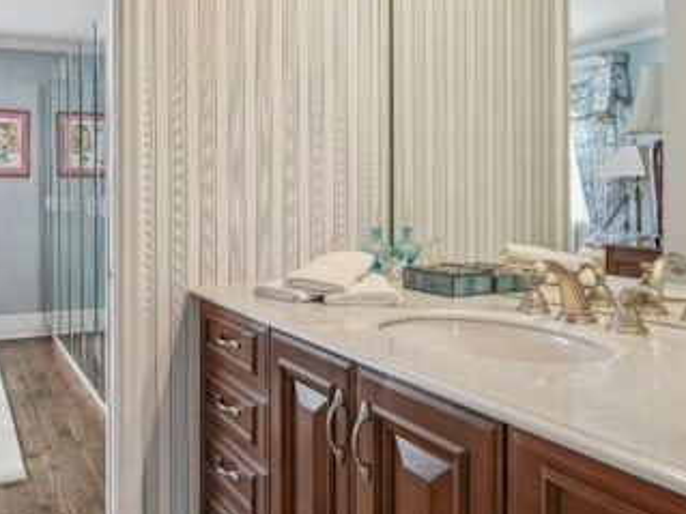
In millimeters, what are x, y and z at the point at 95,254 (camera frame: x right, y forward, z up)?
(-1307, 3332, 10)

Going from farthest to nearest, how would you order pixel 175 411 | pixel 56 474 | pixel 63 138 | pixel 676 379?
pixel 63 138 > pixel 56 474 > pixel 175 411 > pixel 676 379

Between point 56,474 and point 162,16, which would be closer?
point 162,16

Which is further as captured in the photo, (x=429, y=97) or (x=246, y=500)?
(x=429, y=97)

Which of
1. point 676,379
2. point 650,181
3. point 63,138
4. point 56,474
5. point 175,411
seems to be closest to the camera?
point 676,379

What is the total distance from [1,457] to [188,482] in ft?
4.63

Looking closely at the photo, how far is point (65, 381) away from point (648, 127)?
3523 millimetres

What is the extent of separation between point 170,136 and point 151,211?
0.70 ft

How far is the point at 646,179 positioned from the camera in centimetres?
152

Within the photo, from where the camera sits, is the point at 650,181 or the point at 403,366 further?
the point at 650,181

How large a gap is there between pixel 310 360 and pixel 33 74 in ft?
15.3

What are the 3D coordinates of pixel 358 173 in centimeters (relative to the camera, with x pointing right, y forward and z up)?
(3, 209, 26)

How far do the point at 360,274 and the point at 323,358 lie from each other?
474mm

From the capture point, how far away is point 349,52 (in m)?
2.05

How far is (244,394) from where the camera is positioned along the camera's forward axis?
156 cm

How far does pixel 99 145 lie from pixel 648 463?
3.00 m

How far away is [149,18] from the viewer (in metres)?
1.68

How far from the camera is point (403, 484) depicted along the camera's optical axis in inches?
42.9

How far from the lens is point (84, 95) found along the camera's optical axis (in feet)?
12.1

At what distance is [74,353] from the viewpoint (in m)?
4.09

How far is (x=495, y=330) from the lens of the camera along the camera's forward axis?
1.54m

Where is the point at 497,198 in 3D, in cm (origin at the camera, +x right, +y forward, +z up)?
(41, 195, 17)

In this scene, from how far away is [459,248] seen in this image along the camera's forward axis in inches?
81.4
